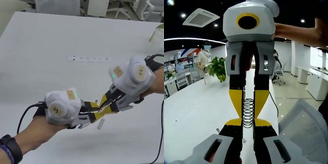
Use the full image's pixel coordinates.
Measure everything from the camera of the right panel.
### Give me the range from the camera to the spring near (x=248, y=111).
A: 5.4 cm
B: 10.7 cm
B

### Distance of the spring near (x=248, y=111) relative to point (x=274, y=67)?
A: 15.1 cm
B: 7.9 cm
B

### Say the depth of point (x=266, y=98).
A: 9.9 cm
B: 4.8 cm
A

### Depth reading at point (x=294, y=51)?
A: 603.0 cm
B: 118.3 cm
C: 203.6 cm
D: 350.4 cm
D

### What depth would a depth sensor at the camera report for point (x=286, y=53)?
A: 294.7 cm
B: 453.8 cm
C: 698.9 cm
B

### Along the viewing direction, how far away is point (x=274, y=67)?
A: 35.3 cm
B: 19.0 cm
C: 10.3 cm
C

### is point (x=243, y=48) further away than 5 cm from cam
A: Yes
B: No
A

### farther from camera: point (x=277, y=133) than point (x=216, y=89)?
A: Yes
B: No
B

